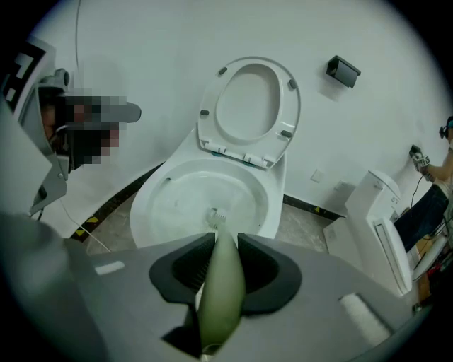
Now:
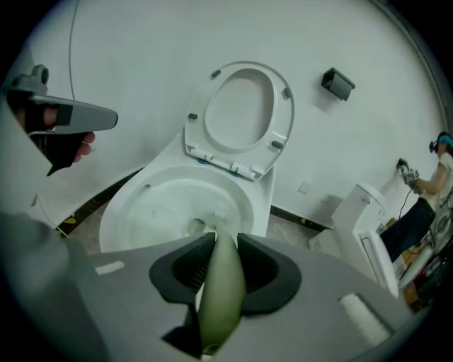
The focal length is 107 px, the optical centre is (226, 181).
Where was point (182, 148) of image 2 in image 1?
[196, 143]
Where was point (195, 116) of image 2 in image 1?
[207, 112]
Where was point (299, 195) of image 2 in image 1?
[311, 184]
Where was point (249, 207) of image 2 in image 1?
[263, 194]
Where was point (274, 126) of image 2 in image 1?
[282, 117]
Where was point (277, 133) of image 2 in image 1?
[286, 123]
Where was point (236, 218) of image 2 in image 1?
[251, 208]
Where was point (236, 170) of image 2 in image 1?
[249, 160]
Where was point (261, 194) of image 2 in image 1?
[274, 182]
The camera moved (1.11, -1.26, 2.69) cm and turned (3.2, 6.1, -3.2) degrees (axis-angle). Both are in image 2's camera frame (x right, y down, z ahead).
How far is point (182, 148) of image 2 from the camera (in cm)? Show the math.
In image 1: (196, 143)
Lens distortion: small
Corrected for the turn = (196, 143) rotated by (-3.2, -6.1, 3.2) degrees = (186, 146)
Parallax in x = 186 - 182 = 4 px, too small to triangulate
Estimated depth ≈ 39.4 cm
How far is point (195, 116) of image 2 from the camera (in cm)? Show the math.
In image 1: (207, 112)
Lens distortion: too large to triangulate
Estimated depth ≈ 33.3 cm
